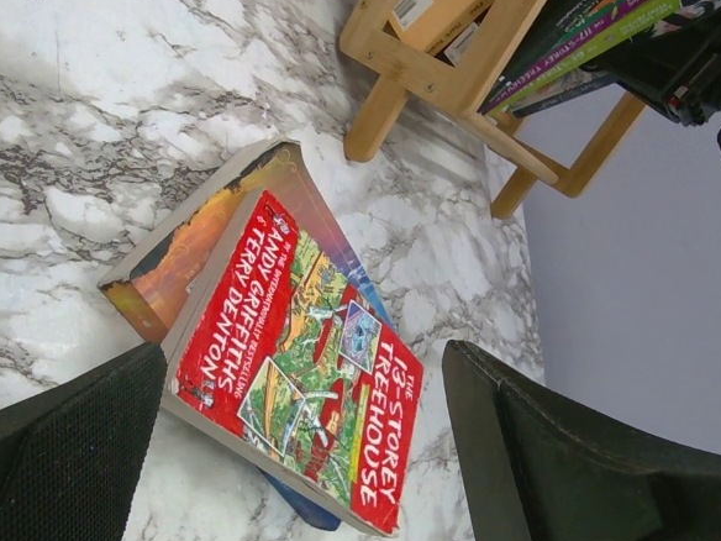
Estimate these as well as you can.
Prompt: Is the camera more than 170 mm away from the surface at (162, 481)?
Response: yes

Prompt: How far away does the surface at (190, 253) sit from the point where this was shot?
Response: 269 mm

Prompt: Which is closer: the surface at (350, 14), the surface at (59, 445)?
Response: the surface at (59, 445)

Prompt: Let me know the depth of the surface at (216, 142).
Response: 337 mm

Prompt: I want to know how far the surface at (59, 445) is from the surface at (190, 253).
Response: 191 mm

